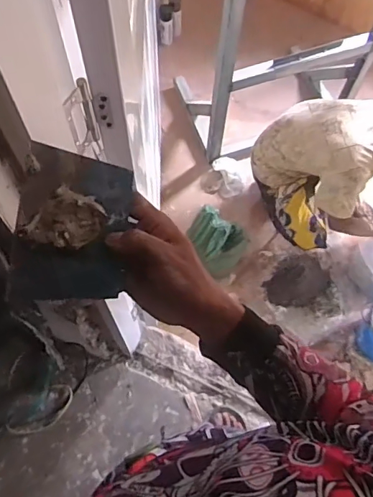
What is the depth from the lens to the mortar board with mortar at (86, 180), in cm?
42.0
